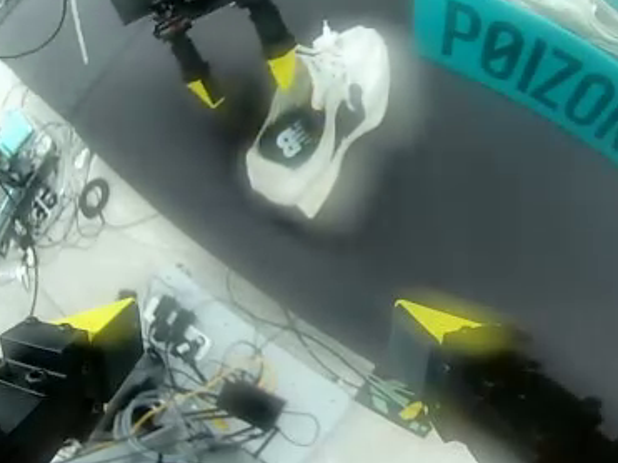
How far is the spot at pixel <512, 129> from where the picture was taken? 41.2 centimetres
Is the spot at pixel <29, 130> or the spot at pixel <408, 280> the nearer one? the spot at pixel <408, 280>
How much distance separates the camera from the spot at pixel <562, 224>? 37.2 centimetres
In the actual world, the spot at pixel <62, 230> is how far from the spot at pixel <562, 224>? 190.3 centimetres
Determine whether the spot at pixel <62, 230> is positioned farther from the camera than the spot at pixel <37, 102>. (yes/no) no
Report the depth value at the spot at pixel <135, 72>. 57.6 centimetres
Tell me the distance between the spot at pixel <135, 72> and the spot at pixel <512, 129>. 66.5 centimetres
